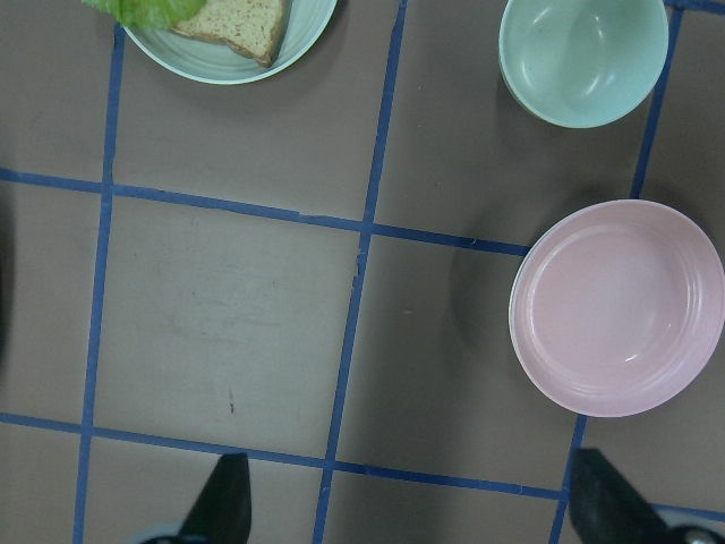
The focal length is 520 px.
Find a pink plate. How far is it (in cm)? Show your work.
Location: (617, 306)
Opposite edges: (616, 201), (616, 415)
Size in pixels = 415 - 201 = 214 px
Real size ≈ 20.2 cm
Depth = focal length * real size / size in pixels = 520 * 20.2 / 214 = 49.1 cm
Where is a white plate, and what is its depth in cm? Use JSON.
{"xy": [207, 62], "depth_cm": 46.1}
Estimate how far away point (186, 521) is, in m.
0.114
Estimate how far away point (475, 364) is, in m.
0.512
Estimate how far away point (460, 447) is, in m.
0.525
